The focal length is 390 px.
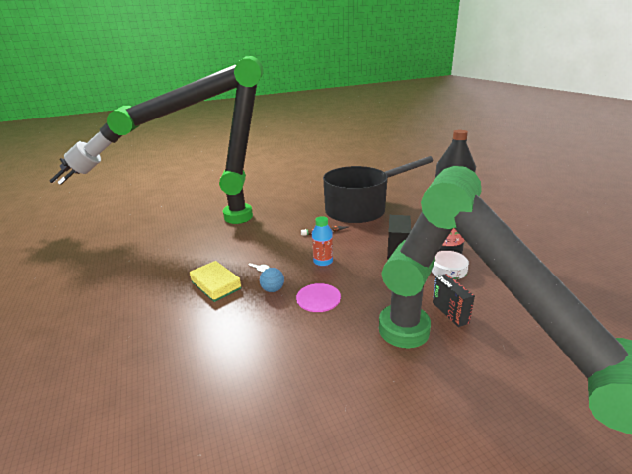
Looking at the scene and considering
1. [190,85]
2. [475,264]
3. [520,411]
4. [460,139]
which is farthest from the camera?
[190,85]

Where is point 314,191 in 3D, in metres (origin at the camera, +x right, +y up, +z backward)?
(-0.005, 0.168, -1.435)

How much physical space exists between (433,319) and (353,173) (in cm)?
65.4

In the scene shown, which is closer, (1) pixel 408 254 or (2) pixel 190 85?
(1) pixel 408 254

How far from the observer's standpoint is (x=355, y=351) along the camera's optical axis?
2.401 ft

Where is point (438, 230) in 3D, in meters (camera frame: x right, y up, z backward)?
(0.191, 0.010, -0.612)

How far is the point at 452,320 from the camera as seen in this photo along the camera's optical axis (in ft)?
2.59

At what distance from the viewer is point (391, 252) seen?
3.263 ft

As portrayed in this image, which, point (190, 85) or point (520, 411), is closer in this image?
point (520, 411)

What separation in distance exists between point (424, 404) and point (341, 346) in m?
0.18

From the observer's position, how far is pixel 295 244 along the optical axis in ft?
3.59

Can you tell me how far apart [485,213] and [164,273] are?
771 mm

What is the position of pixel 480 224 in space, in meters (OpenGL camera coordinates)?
(0.231, 0.017, -0.552)

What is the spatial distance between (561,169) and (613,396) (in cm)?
132.9

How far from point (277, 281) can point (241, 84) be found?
21.14 inches

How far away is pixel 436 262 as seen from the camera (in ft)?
3.02

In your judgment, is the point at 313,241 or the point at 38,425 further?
the point at 313,241

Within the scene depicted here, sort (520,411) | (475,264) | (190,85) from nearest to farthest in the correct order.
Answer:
(520,411), (475,264), (190,85)

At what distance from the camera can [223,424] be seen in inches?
23.96

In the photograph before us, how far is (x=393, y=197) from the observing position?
135.8cm

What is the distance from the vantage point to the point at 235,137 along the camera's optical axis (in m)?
1.11

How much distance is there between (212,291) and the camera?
2.840 feet

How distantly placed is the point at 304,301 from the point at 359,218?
41.0 cm
